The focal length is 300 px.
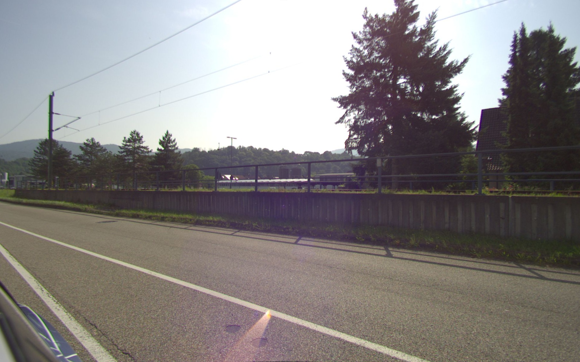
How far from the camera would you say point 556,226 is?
5.99 meters

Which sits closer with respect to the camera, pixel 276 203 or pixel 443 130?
pixel 276 203

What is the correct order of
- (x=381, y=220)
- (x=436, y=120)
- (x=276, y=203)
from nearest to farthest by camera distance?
(x=381, y=220)
(x=276, y=203)
(x=436, y=120)

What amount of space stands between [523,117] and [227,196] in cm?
2476

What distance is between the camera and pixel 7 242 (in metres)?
8.30

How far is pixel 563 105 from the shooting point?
21.3 metres

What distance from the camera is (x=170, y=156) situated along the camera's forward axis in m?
50.5

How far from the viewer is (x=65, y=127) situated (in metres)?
30.2

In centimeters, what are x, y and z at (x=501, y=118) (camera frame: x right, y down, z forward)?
(2167, -602, 3016)

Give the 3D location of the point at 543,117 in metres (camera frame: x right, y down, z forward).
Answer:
(19.09, -4.48, 22.27)

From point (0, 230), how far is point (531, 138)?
3158 centimetres

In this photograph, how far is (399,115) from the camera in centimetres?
2261

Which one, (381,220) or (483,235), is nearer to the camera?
(483,235)

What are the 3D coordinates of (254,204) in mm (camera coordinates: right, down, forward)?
(-1139, 872, 10964)

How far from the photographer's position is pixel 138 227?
1086cm

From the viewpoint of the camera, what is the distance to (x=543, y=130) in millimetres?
21890

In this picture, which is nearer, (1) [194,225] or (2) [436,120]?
(1) [194,225]

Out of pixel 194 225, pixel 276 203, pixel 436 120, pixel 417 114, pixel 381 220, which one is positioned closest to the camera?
pixel 381 220

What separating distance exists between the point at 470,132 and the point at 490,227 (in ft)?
59.2

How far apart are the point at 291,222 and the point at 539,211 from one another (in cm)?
597

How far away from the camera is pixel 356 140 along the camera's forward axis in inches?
1034

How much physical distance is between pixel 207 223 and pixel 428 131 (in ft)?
64.8

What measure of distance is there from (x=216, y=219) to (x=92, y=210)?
10508 millimetres
